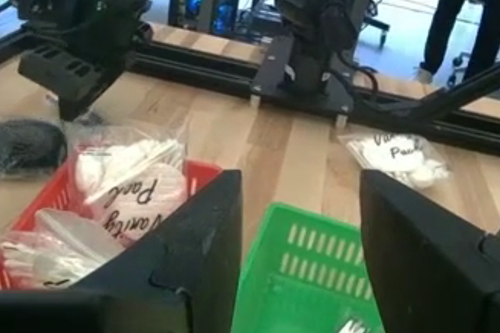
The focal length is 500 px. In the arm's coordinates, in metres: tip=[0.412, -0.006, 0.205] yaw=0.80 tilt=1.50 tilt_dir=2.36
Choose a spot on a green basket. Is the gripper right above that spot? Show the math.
Green basket: pixel (306, 290)
Spot straight below the gripper: below the image
Error right in the image ≈ 0.054 m
Error up in the image ≈ 0.182 m
Image right, in the arm's axes = (cos(yaw), sin(yaw)) = (cos(0.80), sin(0.80)) = (0.697, 0.717)
Image up, in the arm's axes = (-sin(yaw), cos(yaw)) = (-0.717, 0.697)
Move = error right × image right + error up × image up = 0.054 × (0.697, 0.717) + 0.182 × (-0.717, 0.697) = (-0.093, 0.166) m
Target = tip + move = (0.412, -0.006) + (-0.093, 0.166) = (0.319, 0.160) m
Distance to move = √((-0.093)² + 0.166²) = 0.190 m
Lined up (within 0.02 m)? 0.190 ≥ 0.02, so no
